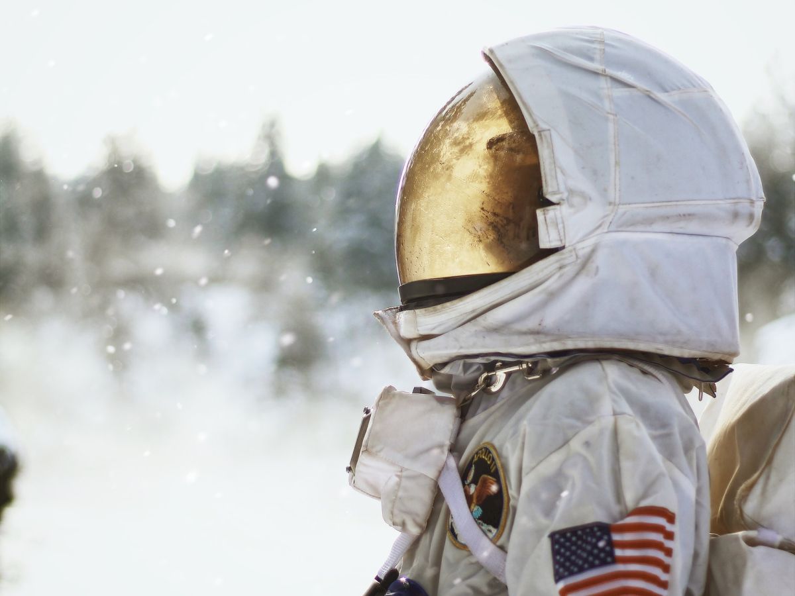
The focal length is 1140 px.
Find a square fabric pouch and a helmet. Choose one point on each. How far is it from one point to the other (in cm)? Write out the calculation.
Square fabric pouch: at (404, 454), depth ≈ 127.8 cm
Helmet: at (469, 198), depth ≈ 129.6 cm
Difference across the image ≈ 29.9 cm
Depth difference = 129.6 − 127.8 = 1.8 cm
Total distance = √(difference across the image² + depth difference²) = √(29.9² + 1.8²) = 30.0 cm
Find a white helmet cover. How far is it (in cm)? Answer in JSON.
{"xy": [611, 211], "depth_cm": 121.4}
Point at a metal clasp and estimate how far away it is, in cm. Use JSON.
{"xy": [501, 377], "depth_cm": 130.7}
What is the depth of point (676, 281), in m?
1.23
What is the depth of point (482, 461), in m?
1.22
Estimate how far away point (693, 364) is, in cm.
127.8
